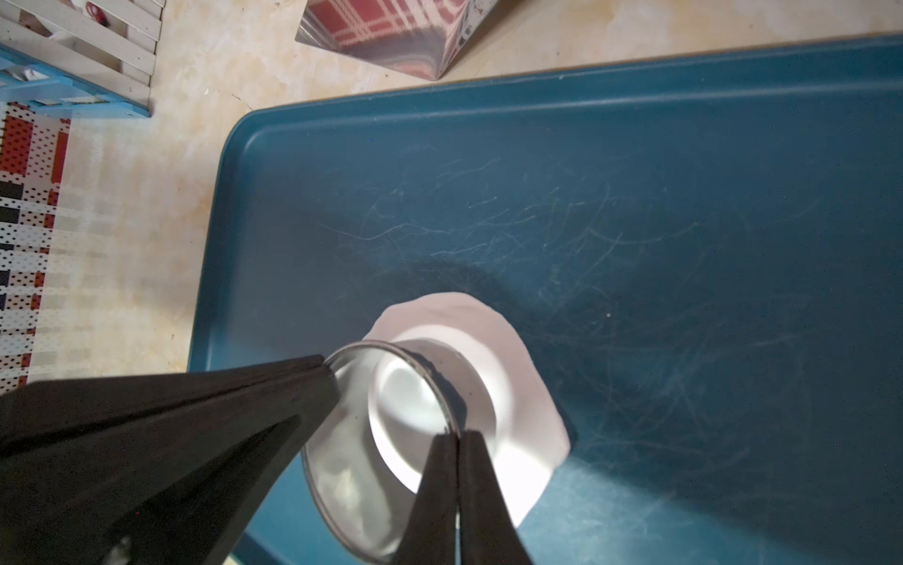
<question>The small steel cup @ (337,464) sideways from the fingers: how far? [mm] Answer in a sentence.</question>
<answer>Seen from the wrist camera, the small steel cup @ (337,464) is offset from the fingertips by 48 millimeters left.</answer>
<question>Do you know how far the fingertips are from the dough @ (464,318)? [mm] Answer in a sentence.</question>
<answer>Measured at the fingertips, my distance to the dough @ (464,318) is 63 millimeters.</answer>
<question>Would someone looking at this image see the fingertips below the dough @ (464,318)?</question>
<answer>Yes.</answer>
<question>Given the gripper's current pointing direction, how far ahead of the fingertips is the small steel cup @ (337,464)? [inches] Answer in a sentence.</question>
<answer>Counting only the direction the gripper points, the small steel cup @ (337,464) is ahead of the jaw tips by 0.8 inches.</answer>
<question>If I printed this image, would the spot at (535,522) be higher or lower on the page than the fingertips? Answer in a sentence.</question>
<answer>In the image, the spot at (535,522) appears lower than the fingertips.</answer>
